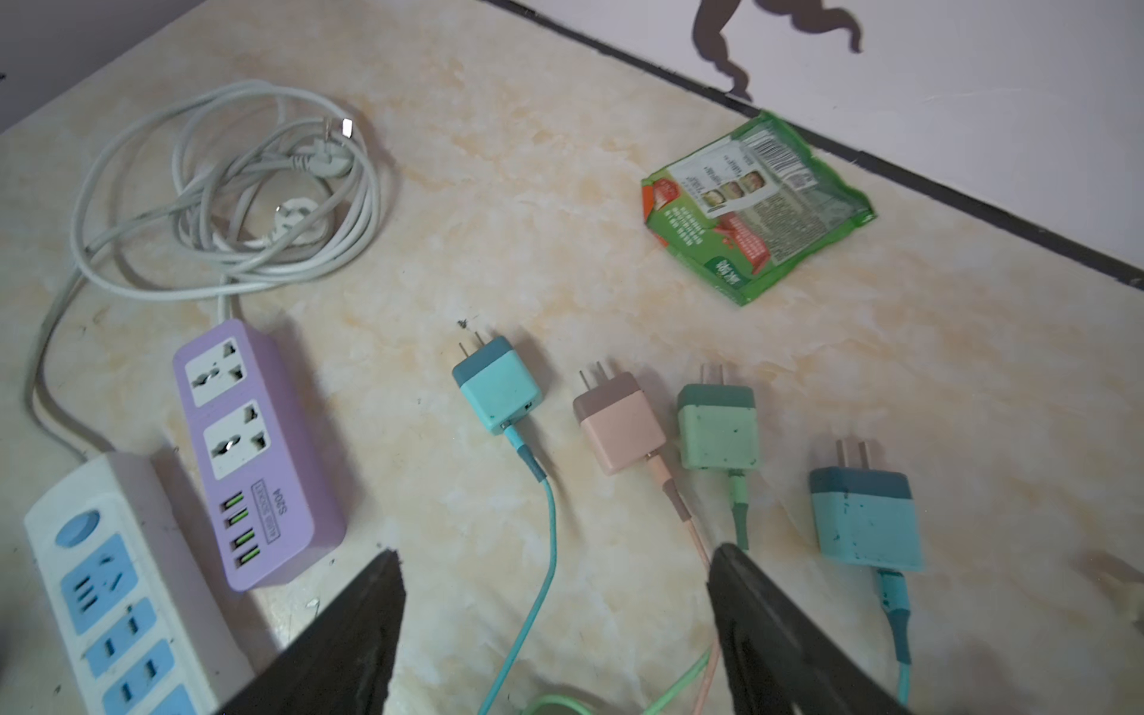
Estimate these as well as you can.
1. Can you tell me if the teal charger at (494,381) is right or left of the teal plug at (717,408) in this shot?
left
2. In terms of width, is the teal charger smaller than 2 centimeters? Reply YES or NO.
NO.
